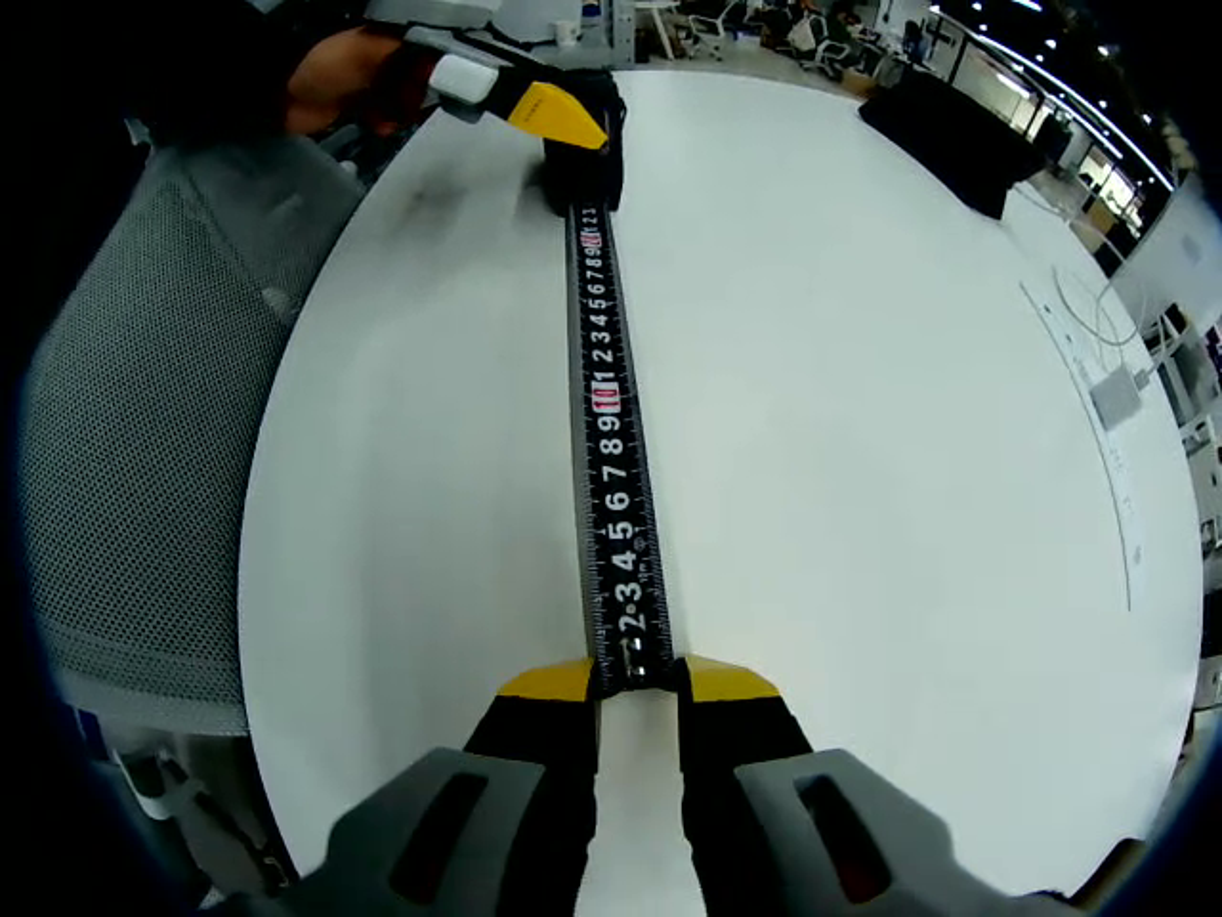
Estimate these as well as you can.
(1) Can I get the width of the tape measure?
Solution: ~0.024 m
